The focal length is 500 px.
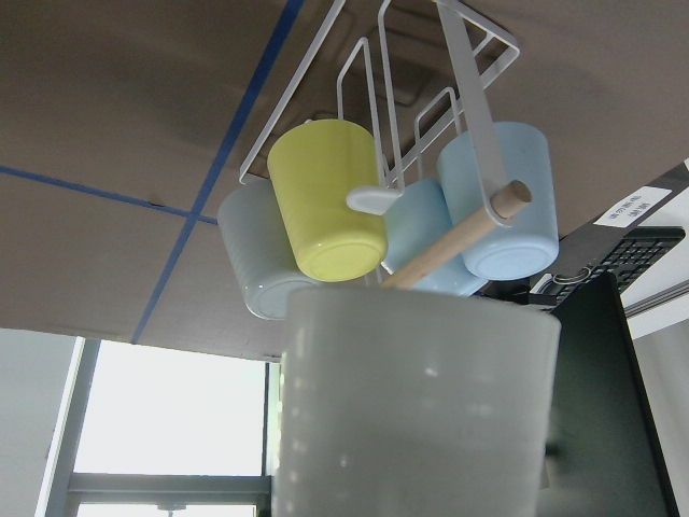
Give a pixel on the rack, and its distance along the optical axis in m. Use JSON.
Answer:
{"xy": [470, 108], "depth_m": 0.276}

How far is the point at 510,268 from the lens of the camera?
0.318 meters

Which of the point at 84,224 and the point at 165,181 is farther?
the point at 84,224

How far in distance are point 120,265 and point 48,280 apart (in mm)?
105

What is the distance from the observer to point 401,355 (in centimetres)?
10.7

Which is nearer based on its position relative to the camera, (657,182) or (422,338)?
(422,338)

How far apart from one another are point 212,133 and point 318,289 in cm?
34.0

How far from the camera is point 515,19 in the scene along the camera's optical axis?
1.134 feet

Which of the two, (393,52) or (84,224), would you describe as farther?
(84,224)

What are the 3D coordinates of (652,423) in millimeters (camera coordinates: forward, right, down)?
(507, 314, 171)

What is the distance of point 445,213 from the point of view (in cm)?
34.9

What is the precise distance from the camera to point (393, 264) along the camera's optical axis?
14.02 inches

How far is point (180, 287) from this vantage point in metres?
0.654

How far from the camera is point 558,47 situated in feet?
1.201

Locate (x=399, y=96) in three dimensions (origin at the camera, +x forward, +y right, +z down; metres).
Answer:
(0.398, 0.043, -0.128)

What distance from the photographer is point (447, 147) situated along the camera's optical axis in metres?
0.334

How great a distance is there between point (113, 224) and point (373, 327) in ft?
1.612
